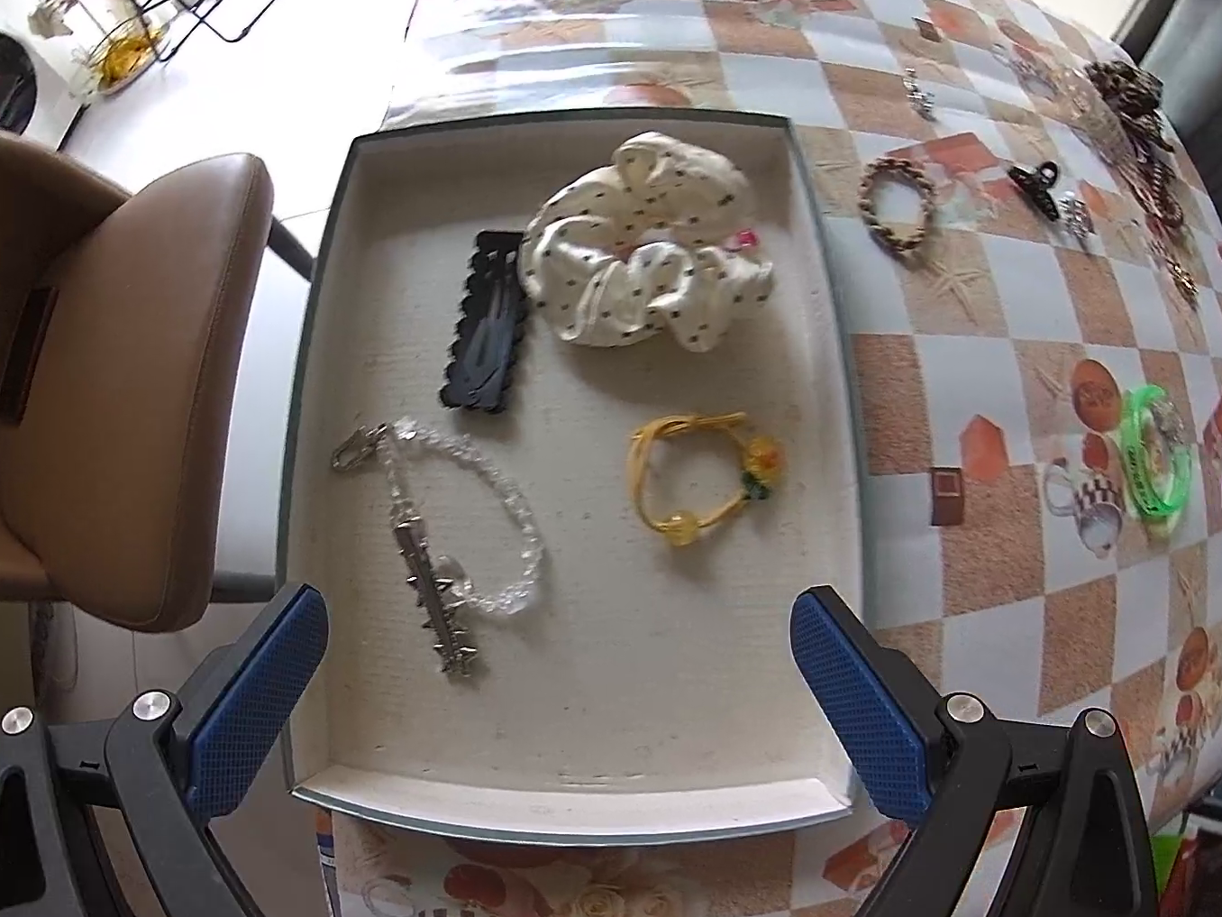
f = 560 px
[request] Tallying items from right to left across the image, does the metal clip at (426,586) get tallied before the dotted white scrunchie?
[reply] no
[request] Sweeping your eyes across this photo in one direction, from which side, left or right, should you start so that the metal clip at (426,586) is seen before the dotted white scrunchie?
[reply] left
